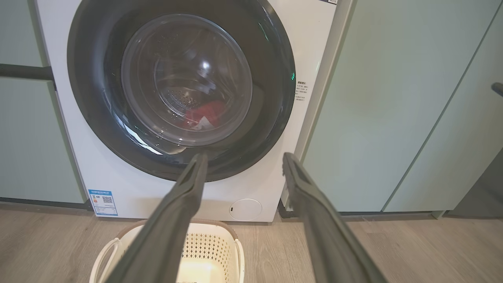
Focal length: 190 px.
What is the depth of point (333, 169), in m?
0.619
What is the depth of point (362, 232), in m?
0.766
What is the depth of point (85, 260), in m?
0.521
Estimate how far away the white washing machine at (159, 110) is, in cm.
46.5
